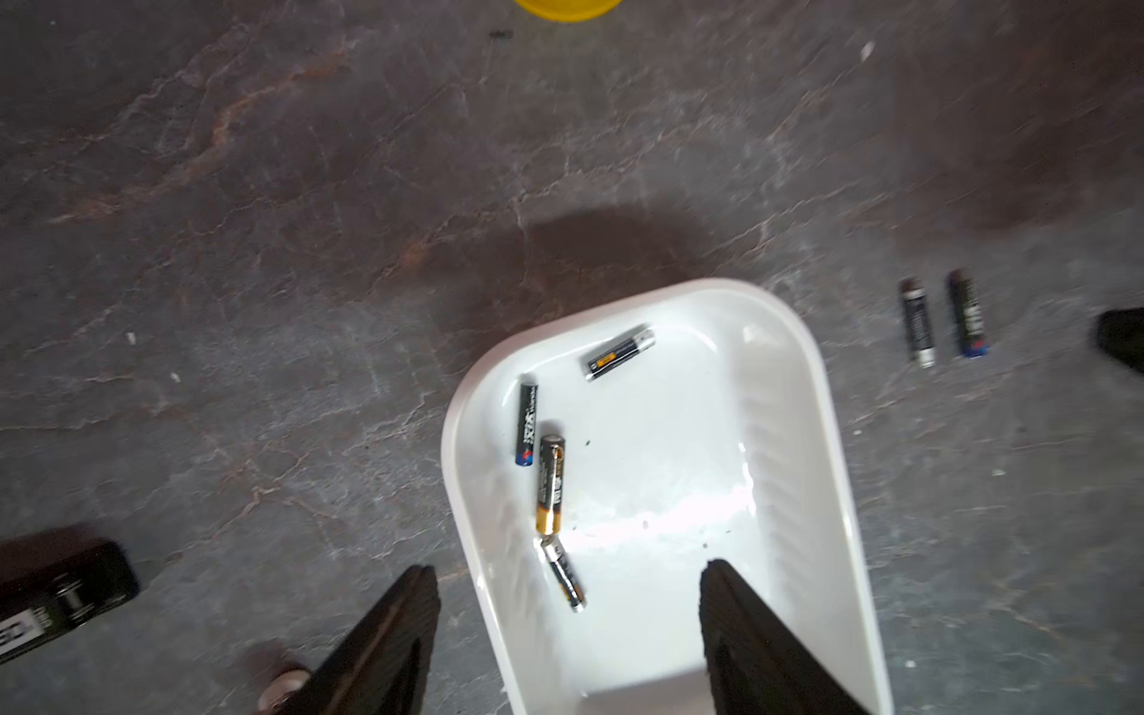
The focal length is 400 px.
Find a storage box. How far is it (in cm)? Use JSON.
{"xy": [798, 434], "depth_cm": 18.8}
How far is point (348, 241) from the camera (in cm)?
21.7
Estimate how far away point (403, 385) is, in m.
0.225
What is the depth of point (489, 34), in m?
0.212
